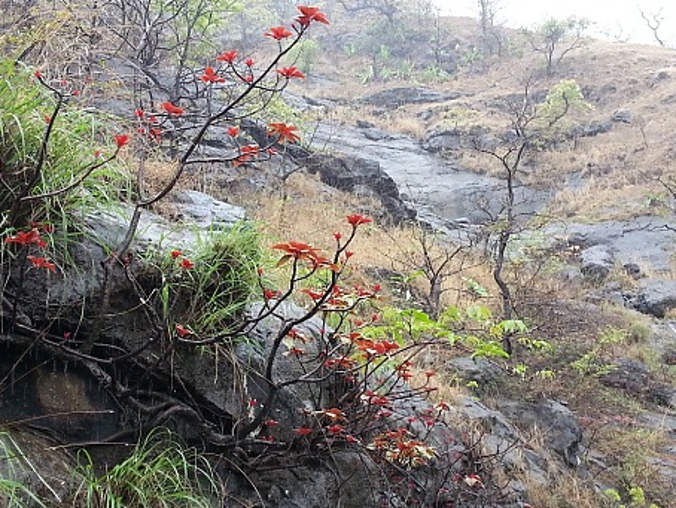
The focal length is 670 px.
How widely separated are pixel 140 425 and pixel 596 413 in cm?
925

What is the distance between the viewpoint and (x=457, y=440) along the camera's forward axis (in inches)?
226

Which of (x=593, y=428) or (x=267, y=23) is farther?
(x=267, y=23)

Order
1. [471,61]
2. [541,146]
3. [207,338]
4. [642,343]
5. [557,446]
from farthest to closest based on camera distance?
[471,61] > [541,146] > [642,343] > [557,446] > [207,338]

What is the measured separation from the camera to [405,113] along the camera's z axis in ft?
115

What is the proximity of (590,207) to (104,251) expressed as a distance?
24.9 meters

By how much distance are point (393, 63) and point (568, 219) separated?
71.8 ft

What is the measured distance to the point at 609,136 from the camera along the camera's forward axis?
32680 mm

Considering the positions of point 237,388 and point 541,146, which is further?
point 541,146

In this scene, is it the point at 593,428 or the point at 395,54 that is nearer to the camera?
the point at 593,428

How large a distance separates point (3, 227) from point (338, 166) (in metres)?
14.7

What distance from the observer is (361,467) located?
451 cm

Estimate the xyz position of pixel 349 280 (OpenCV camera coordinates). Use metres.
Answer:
(0.13, 0.33, 8.02)

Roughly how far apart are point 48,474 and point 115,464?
1.46 ft

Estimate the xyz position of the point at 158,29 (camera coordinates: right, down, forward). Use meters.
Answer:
(-2.54, -3.15, 9.60)

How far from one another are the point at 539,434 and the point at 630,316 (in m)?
7.61

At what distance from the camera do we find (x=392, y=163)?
90.0 ft

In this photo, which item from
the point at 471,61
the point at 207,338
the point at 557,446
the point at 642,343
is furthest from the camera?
the point at 471,61

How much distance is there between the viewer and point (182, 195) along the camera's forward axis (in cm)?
584

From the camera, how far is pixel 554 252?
59.9ft

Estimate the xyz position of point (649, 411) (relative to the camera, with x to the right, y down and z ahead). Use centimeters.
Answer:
(578, 294, 1224)

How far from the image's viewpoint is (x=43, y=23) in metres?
5.74

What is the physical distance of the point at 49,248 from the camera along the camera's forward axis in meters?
3.28
